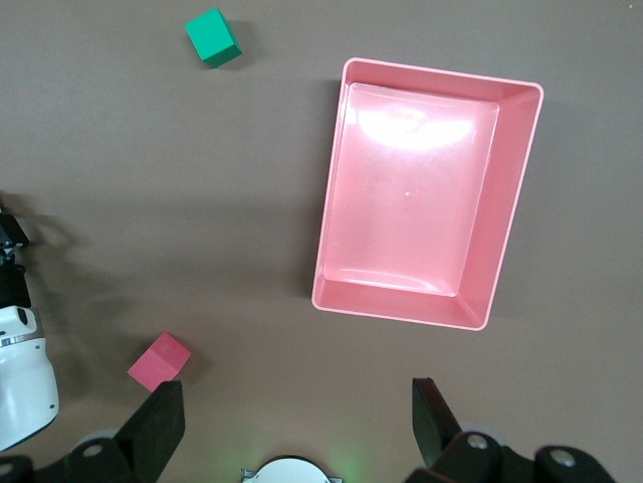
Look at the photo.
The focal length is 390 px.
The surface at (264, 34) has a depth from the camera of 548 mm.
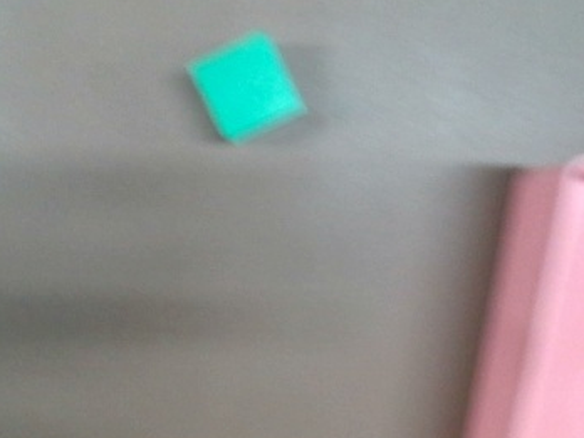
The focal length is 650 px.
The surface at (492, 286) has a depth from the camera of 458 mm.
